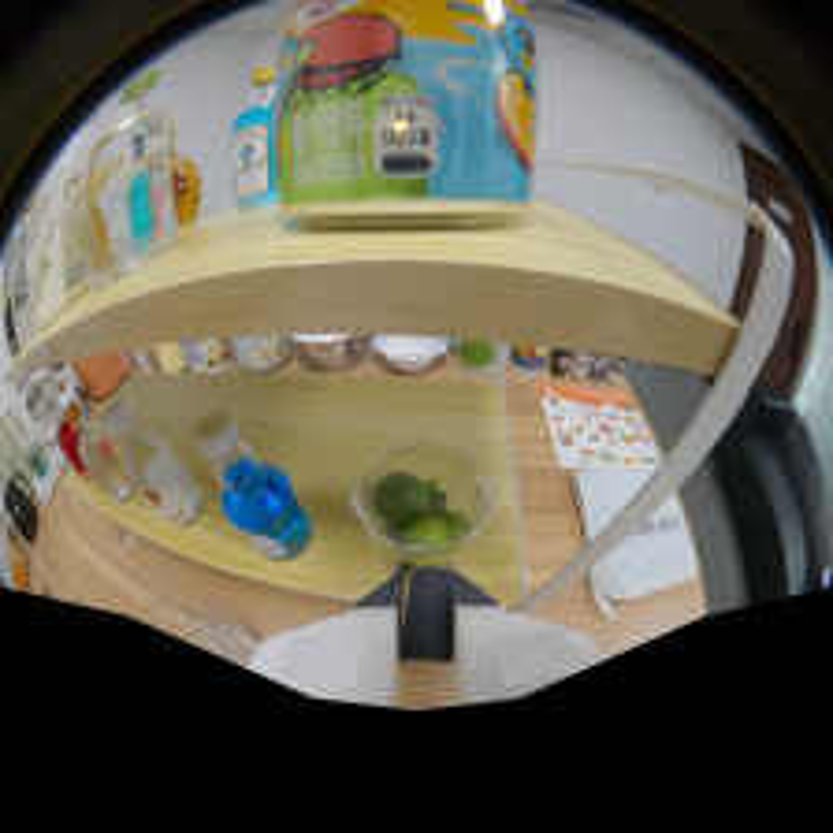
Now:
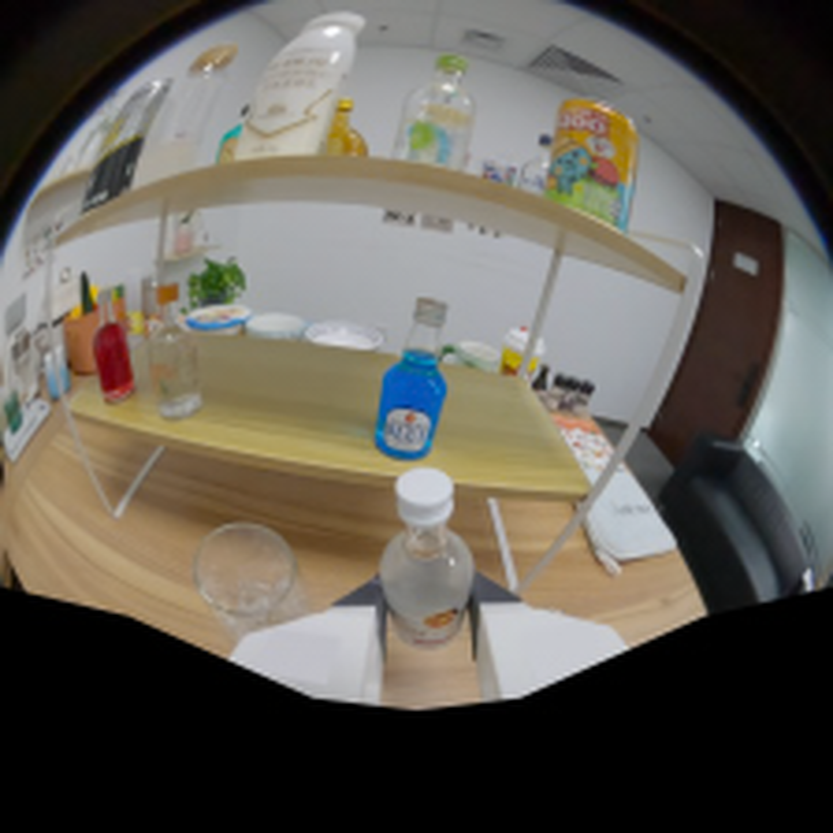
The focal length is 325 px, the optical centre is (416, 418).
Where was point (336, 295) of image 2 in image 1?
hidden
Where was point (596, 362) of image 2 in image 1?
hidden
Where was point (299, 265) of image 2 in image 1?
hidden
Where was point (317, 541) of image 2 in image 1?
hidden
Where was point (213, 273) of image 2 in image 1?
hidden
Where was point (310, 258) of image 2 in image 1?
hidden
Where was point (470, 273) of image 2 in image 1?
hidden
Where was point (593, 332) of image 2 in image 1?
hidden
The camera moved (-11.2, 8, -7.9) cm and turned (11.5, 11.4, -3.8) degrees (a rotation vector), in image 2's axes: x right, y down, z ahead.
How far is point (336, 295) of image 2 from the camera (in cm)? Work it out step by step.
In image 1: hidden, so can't triangulate
Depth ≈ 187.1 cm
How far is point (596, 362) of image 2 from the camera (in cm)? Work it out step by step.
In image 1: hidden, so can't triangulate
Depth ≈ 216.2 cm
